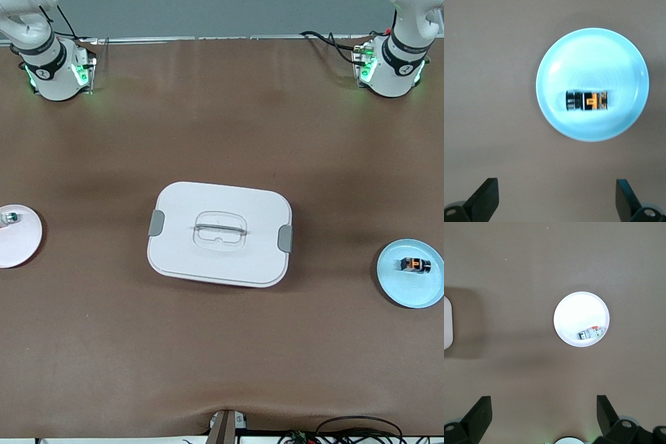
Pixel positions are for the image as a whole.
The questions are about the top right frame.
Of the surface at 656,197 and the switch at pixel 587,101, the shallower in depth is the switch at pixel 587,101.
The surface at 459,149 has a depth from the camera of 39.1 cm.
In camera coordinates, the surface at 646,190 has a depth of 37.2 cm.
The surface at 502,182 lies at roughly 39.7 cm from the camera.
